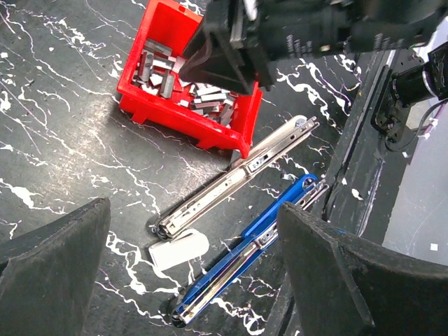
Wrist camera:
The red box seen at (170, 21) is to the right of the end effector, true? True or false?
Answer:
false
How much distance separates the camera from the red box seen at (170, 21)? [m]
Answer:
about 0.342 m
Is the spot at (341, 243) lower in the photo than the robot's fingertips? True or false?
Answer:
true
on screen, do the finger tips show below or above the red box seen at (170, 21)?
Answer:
below
